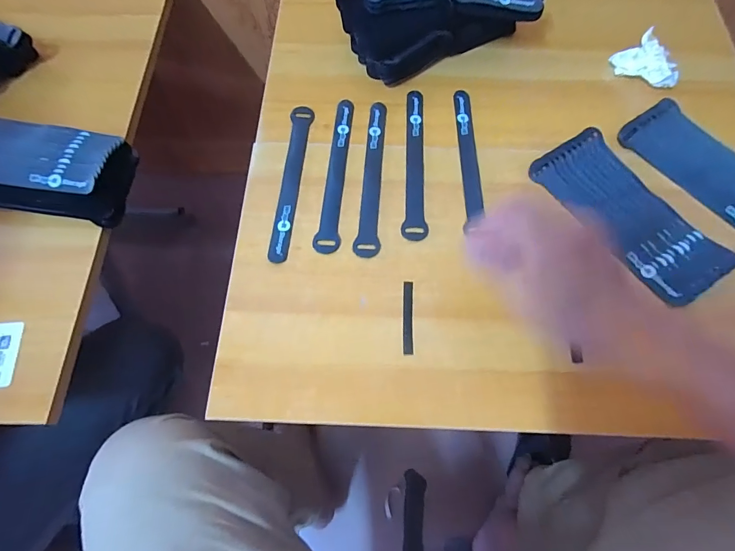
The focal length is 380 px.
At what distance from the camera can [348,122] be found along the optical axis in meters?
0.443

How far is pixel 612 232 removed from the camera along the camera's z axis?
39.2 centimetres

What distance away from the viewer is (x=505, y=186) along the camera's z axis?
0.415 m

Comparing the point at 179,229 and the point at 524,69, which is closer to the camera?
the point at 524,69

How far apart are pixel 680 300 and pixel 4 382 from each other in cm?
63.4

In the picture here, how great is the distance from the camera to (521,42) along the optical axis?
19.40 inches

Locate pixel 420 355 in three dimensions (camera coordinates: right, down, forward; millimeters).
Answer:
(49, 75, 350)

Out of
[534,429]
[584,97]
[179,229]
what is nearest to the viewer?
[534,429]

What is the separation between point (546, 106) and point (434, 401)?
376mm

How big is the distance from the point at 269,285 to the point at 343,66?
293 millimetres

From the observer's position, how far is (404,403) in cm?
33.4

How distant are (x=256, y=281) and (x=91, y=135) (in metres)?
0.244

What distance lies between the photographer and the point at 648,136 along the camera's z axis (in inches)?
16.86

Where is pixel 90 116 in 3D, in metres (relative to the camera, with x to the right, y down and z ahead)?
(-0.358, -0.205, 0.488)

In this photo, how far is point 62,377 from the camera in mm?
351

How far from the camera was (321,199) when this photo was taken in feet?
1.347

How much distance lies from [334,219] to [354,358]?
147mm

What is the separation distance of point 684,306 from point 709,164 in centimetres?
18.4

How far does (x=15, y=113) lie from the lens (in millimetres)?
485

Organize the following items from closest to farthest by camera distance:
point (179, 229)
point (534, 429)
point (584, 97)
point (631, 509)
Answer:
point (534, 429) → point (631, 509) → point (584, 97) → point (179, 229)

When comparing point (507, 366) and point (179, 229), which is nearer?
point (507, 366)

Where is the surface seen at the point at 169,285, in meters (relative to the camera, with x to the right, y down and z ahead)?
(-0.516, 0.027, 0.984)

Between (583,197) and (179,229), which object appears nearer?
(583,197)
